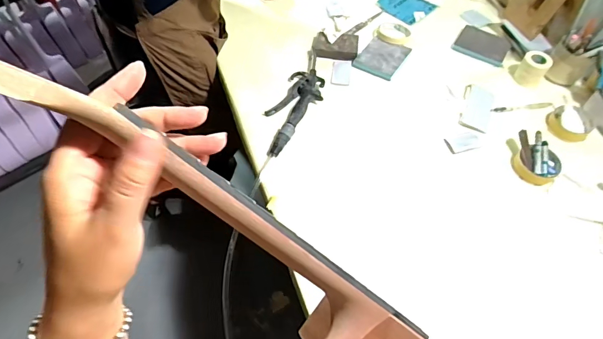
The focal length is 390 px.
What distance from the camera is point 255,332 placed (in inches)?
47.76

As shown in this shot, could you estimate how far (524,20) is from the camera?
976 millimetres

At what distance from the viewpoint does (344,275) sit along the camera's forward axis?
0.283 metres

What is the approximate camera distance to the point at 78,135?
8.41 inches

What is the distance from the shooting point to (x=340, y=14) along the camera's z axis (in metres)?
1.027

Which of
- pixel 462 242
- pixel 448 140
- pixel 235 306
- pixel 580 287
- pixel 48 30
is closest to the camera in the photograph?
pixel 580 287

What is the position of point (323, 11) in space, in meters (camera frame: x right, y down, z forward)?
(0.059, -0.417, 1.037)

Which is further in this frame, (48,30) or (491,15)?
(48,30)

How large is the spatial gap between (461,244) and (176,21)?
0.851 meters

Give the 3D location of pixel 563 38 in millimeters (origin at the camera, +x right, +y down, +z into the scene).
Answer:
(578, -288, 865)

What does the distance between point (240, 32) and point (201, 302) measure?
849mm

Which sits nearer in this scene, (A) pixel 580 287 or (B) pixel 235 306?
(A) pixel 580 287

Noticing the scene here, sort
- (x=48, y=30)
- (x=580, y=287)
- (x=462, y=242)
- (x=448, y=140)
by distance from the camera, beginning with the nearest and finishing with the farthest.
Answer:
(x=580, y=287)
(x=448, y=140)
(x=462, y=242)
(x=48, y=30)

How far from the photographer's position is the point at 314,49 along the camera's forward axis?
0.933 meters

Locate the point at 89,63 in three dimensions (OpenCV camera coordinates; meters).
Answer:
(-0.920, -0.461, 1.700)

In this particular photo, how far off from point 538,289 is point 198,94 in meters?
0.868

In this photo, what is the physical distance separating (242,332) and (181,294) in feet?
0.822

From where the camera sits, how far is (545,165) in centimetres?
74.5

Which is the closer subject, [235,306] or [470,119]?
[470,119]

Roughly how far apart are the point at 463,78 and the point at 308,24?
40.9cm

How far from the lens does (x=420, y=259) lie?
3.713 feet

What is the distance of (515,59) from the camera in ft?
3.007

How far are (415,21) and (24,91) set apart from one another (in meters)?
1.014
